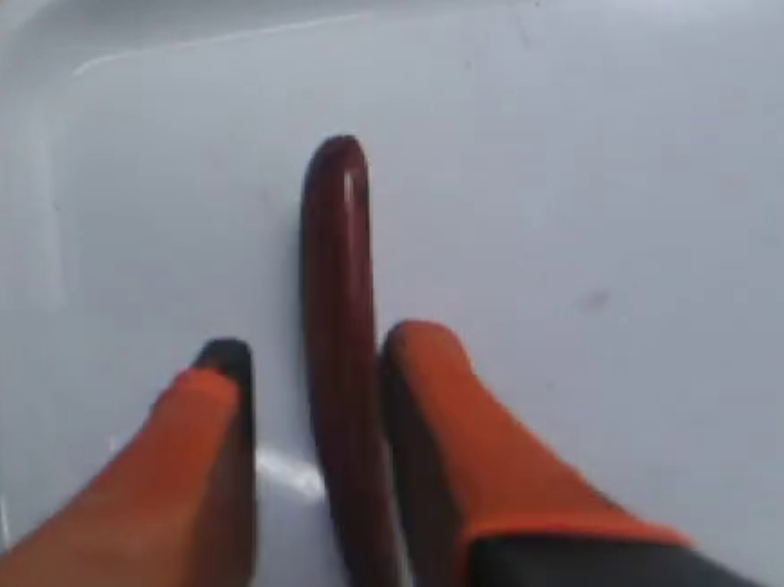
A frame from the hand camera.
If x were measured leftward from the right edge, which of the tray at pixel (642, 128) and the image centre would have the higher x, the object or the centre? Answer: The centre
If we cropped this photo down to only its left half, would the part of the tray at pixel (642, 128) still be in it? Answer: No
